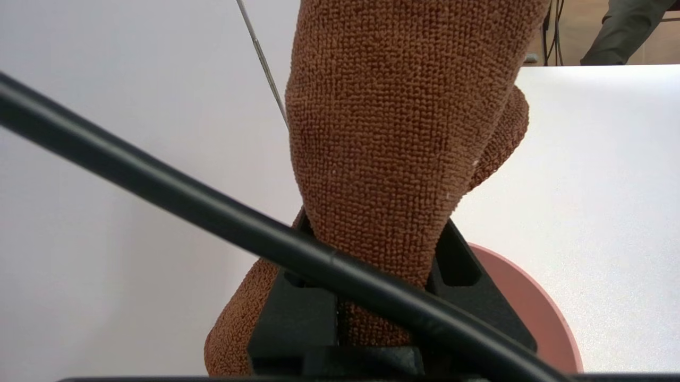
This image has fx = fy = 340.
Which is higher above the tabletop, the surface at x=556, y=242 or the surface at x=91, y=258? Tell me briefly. The one that's higher is the surface at x=91, y=258.
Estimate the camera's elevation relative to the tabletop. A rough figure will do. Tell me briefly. The lens's height over the tabletop is 26cm.
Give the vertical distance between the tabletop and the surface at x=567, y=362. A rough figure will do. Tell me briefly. The surface at x=567, y=362 is 7cm above the tabletop.
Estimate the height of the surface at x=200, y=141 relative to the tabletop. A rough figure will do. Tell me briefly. Measured up from the tabletop, the surface at x=200, y=141 is at 14cm.
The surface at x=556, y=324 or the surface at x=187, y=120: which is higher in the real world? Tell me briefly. The one that's higher is the surface at x=187, y=120.
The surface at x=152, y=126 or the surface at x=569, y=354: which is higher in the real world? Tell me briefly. Of the surface at x=152, y=126 and the surface at x=569, y=354, the surface at x=152, y=126 is higher.
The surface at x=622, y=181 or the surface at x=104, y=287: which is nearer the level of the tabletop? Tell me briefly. The one that's lower is the surface at x=622, y=181.
